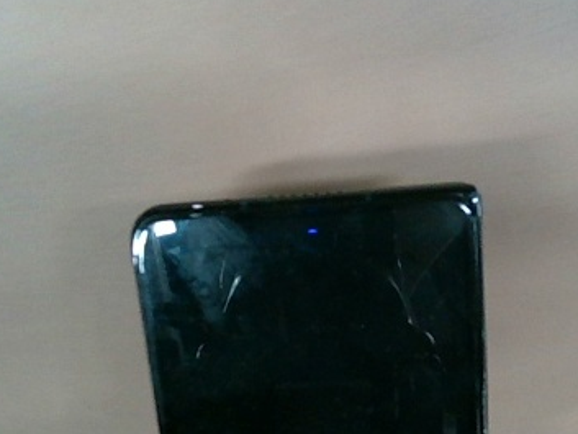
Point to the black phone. column 313, row 403
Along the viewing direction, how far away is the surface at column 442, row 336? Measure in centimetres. Approximately 13.0 centimeters
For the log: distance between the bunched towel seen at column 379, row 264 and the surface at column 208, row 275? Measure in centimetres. There isn't a bunched towel in this view.
